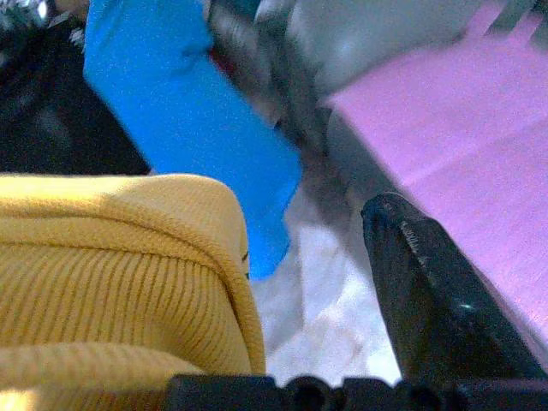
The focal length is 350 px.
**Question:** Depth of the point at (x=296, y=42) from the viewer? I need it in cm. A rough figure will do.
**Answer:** 69

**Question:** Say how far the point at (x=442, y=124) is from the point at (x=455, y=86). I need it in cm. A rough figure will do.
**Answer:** 10

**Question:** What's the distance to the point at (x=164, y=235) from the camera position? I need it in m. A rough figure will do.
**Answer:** 0.08

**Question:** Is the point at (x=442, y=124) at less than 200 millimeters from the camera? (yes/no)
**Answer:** no

